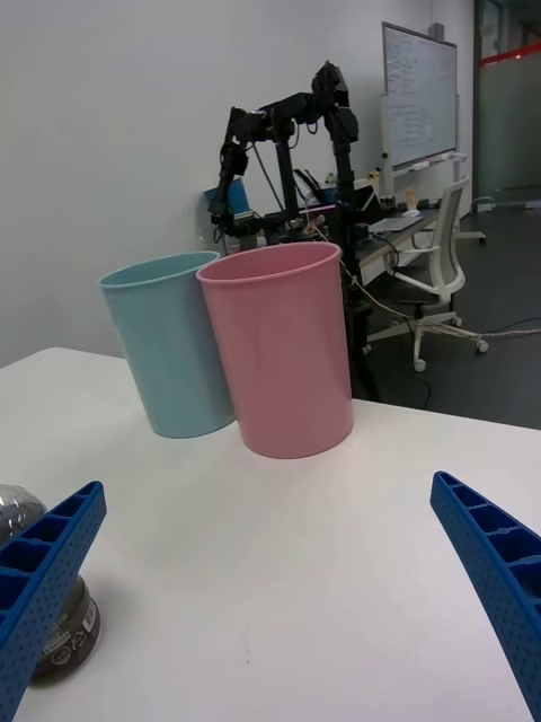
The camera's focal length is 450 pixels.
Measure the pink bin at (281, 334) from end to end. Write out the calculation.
Actual size ≈ 26.6 cm
Edge pixels: (265, 249), (309, 455)
Size in the image = √((309 − 265)² + (455 − 249)²) = 211 px
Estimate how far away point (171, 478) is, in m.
0.532
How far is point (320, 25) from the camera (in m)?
2.718
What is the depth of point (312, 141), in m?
2.787
